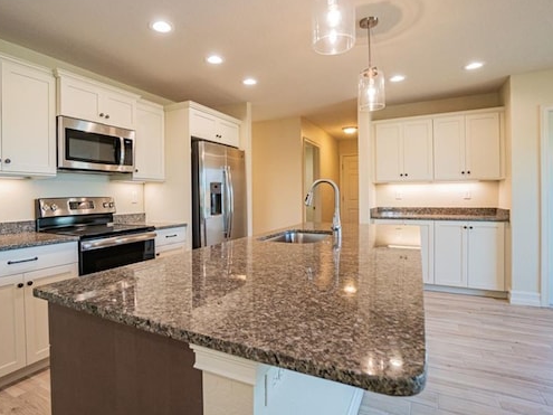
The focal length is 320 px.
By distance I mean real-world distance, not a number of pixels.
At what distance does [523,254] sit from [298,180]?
2800 millimetres

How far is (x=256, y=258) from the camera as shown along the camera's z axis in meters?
1.40

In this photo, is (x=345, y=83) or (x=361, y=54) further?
(x=345, y=83)

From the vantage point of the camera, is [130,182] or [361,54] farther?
[130,182]

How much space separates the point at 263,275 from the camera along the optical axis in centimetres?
112

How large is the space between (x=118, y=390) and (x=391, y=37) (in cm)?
273

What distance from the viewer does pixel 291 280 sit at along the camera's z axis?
106cm

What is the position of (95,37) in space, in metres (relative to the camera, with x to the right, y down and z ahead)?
(-1.33, -1.25, 2.22)

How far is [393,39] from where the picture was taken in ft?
8.24

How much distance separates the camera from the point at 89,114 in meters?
2.54

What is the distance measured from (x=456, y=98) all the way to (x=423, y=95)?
1.57 feet

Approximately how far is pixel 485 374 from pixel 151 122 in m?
3.39

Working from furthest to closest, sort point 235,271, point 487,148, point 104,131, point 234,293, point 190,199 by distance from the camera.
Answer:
point 487,148, point 190,199, point 104,131, point 235,271, point 234,293

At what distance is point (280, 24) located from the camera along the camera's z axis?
218 centimetres

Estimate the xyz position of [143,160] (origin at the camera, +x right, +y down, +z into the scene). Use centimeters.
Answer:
(-133, -47, 308)

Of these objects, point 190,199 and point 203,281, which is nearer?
point 203,281

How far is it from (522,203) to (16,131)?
4.59m

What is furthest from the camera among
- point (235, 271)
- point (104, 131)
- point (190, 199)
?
point (190, 199)

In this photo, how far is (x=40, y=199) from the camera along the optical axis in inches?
96.9

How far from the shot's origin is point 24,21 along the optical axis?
6.48 ft

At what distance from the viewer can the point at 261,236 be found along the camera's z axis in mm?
2133

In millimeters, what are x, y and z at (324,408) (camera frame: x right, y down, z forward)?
(177, 762, 1265)

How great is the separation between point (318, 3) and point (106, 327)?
1.54 meters
